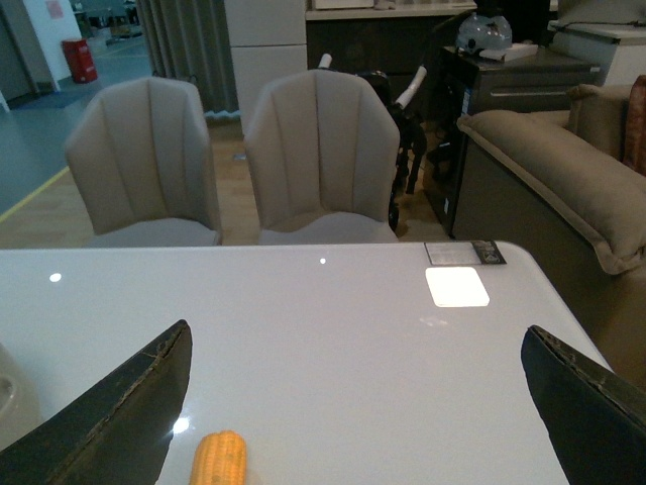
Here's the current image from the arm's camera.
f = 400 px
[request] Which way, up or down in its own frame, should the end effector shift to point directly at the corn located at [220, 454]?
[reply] The gripper should go down.
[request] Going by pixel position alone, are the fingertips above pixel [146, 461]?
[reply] Yes.
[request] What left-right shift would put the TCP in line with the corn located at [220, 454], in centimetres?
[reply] About 10.5 centimetres to the left, I think.
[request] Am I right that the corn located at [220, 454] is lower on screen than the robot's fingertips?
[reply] Yes.
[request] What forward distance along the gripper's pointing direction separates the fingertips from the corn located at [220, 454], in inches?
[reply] 6.0 inches forward.
